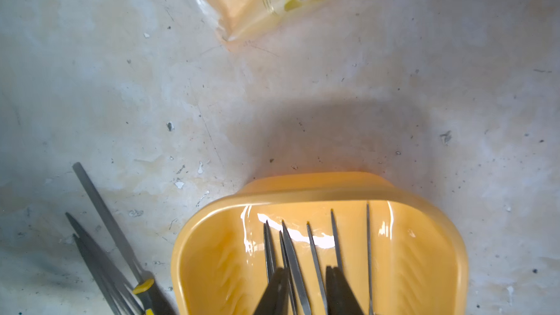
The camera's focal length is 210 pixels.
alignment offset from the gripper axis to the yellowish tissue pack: 3 cm to the left; 11 cm up
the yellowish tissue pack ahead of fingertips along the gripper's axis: 7 cm
